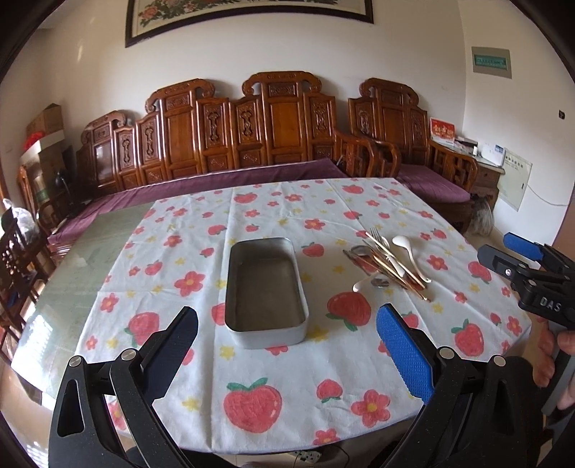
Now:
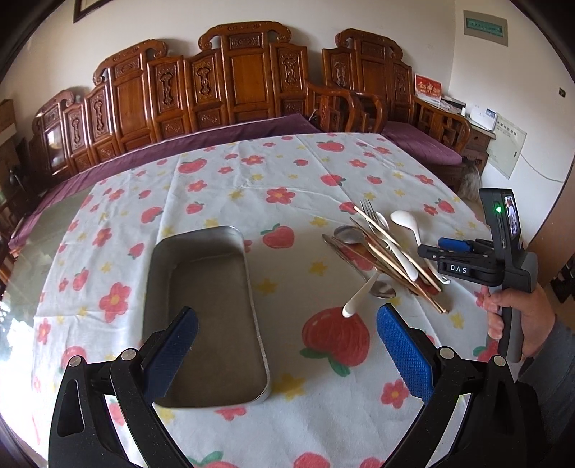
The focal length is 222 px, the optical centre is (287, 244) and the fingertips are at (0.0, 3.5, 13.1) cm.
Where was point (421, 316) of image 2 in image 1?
[408, 302]
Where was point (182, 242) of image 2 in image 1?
[250, 246]
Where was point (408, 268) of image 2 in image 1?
[400, 272]
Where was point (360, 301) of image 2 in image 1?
[364, 284]
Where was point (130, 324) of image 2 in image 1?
[205, 296]
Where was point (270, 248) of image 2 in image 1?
[307, 256]
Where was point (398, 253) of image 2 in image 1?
[394, 263]
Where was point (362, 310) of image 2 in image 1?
[365, 293]
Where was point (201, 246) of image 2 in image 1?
[263, 250]
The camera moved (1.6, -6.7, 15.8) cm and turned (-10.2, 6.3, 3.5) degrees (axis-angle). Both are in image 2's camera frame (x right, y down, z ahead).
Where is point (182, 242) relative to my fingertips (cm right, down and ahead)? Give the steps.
In image 1: (250, 246)
Lens distortion: too large to triangulate
Depth by eye ~ 27.6 cm
Right of the camera ~ -14.1 cm
Down from the camera ~ -0.3 cm
Offset = (right, down, depth) - fingertips = (-14.1, -0.3, 27.6) - (0.0, 3.5, 13.1) = (-14.1, -3.8, 14.5) cm
Would closing now pinch that exact spot? no
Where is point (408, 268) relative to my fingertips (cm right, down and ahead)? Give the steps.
In image 1: (400, 272)
Lens distortion: significant, but it mostly cancels in the depth
Without the rotation = (400, 272) rotated by (10.2, -6.3, -3.5) degrees = (371, 226)
Parallax in y = 226 - 268 = -42 px
Pixels from centre = 226 - 244 = -18 px
Depth = (focal length * move down - pixels from centre * move ahead) / parallax = (222 * (-6.7) - (-18) * 15.8) / (-42) = (-1487.4 - (-284.4)) / (-42) = -1203 / (-42) = 28.6 cm
Right of the camera ~ 17.6 cm
Down from the camera ~ 3.4 cm
Offset = (right, down, depth) - fingertips = (17.6, 3.4, 28.6) - (0.0, 3.5, 13.1) = (17.6, -0.1, 15.5) cm
Would closing now pinch that exact spot? no
